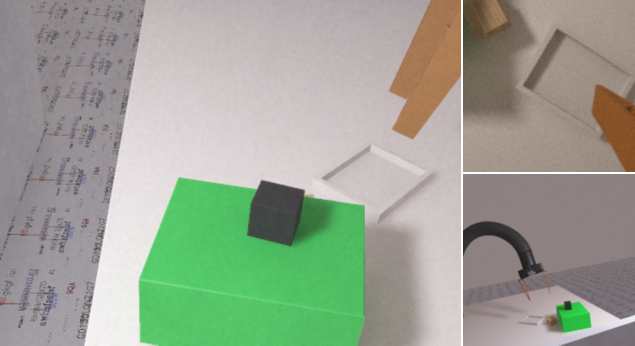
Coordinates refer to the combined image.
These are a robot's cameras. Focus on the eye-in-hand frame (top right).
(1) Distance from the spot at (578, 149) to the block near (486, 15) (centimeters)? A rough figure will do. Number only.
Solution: 17
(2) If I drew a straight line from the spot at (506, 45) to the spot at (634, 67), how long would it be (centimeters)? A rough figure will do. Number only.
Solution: 14
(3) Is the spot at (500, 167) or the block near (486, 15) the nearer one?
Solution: block near (486, 15)
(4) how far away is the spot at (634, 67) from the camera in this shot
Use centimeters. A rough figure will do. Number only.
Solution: 23
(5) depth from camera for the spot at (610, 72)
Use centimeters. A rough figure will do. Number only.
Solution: 23
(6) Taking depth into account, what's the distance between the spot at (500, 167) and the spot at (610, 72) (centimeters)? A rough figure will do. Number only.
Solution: 16
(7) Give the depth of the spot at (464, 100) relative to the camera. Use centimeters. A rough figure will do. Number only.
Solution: 24
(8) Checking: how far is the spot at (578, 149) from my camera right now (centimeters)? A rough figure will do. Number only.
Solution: 24
